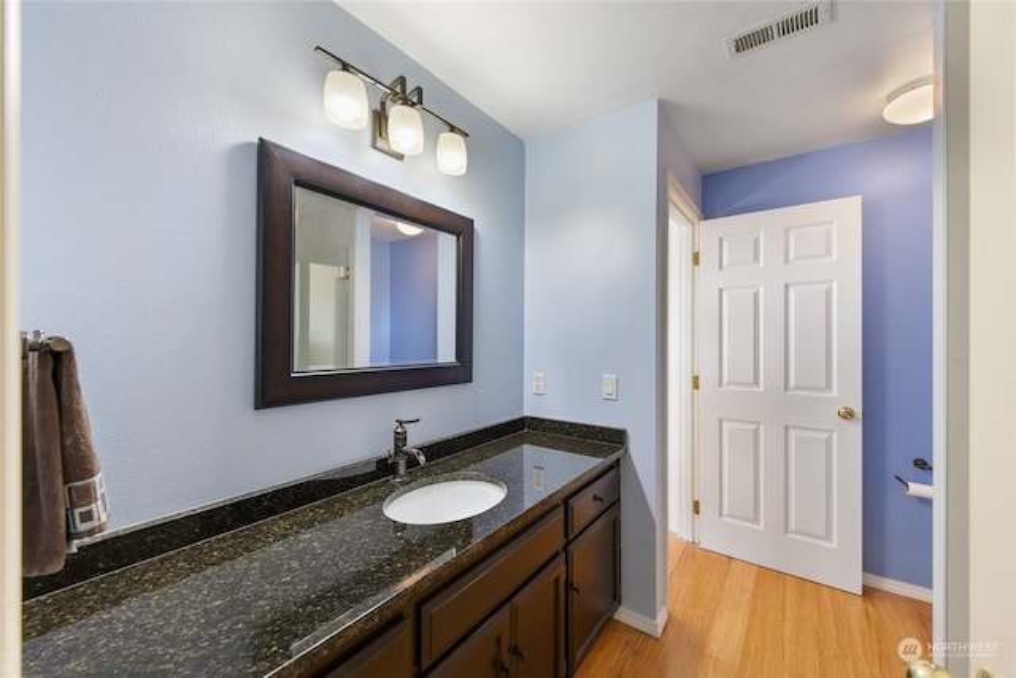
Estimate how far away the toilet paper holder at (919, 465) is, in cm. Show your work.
Opposite edges: (902, 483), (928, 461)
Physical size ≈ 17.4 cm
Apparent size = √((928 − 902)² + (483 − 461)²) = 34 px
Focal length ≈ 410 px
Distance from the camera = focal length × physical size ÷ apparent size = 410 × 17.4 ÷ 34 = 209.8 cm
